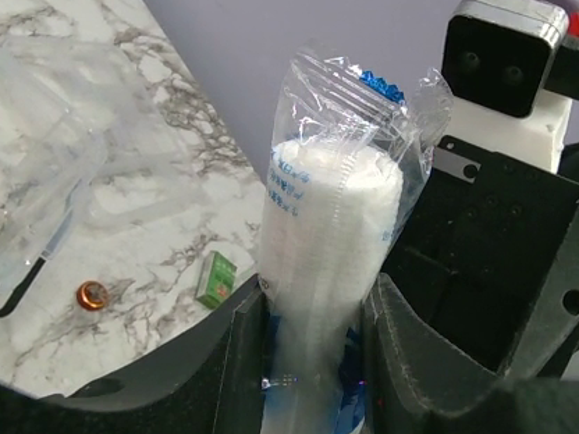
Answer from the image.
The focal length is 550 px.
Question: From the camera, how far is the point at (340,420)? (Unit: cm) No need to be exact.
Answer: 14 centimeters

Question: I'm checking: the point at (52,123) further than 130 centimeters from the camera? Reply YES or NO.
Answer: NO

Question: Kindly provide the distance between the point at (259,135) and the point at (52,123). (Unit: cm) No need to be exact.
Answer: 32 centimeters

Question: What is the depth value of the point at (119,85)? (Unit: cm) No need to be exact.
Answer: 65 centimeters

